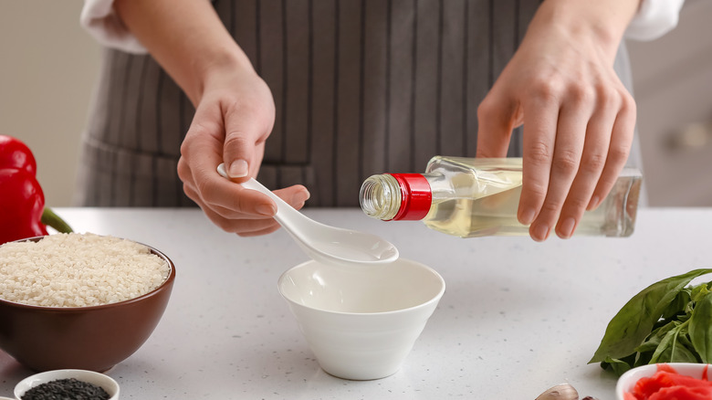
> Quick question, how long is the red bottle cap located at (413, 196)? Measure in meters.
0.031 m
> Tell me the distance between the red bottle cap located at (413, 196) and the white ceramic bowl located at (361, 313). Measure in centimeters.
8.7 cm
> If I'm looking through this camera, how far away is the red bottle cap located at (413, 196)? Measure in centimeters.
73.7 cm
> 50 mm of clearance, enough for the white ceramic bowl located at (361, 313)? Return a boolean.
false
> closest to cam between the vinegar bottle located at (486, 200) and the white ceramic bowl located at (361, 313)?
the white ceramic bowl
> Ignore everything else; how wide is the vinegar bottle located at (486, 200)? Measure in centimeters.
5.8 cm
